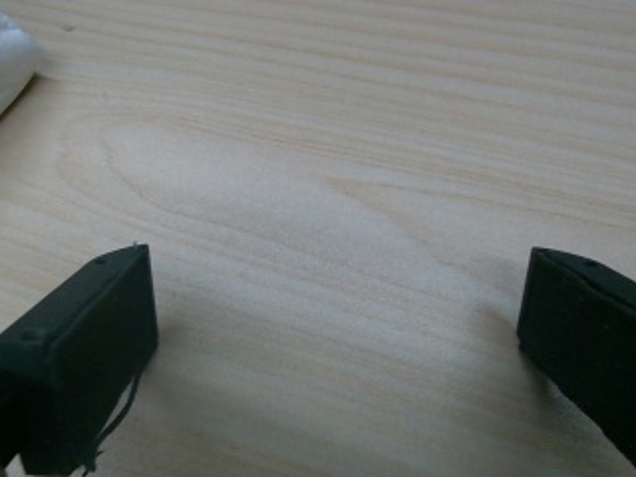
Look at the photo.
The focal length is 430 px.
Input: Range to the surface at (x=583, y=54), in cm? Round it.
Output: 15 cm
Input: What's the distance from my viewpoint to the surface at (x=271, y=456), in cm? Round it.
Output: 9 cm
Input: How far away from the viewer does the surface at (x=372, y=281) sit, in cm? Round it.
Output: 11 cm
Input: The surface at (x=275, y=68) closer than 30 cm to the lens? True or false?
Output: true
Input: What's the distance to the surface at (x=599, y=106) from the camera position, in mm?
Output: 141 mm
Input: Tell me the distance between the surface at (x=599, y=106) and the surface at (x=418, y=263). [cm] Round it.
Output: 8 cm
